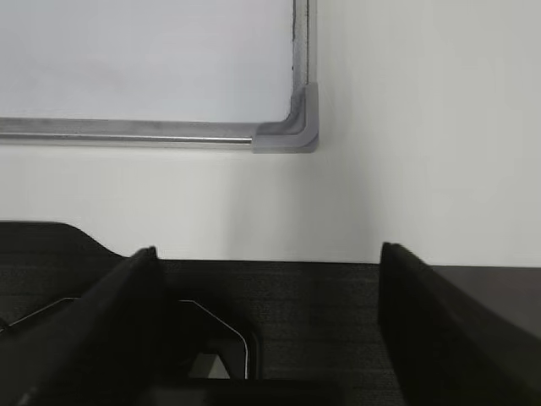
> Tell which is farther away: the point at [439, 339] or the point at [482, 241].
The point at [482, 241].
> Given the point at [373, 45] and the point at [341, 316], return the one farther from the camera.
The point at [341, 316].
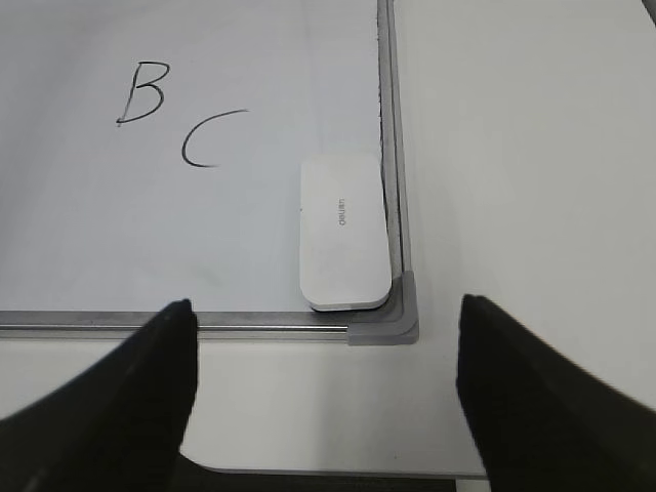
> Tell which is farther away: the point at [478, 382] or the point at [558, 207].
The point at [558, 207].
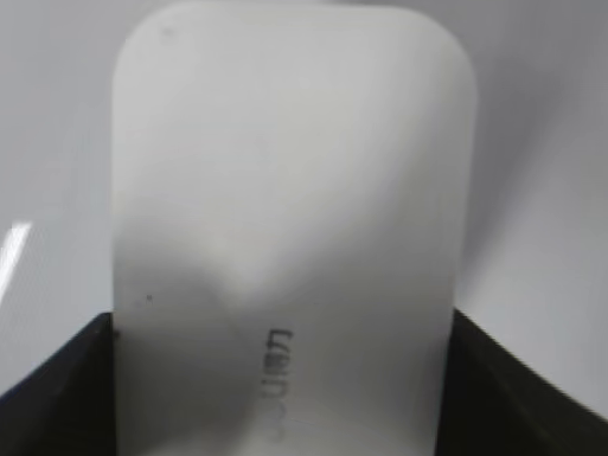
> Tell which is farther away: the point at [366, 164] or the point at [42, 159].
The point at [42, 159].
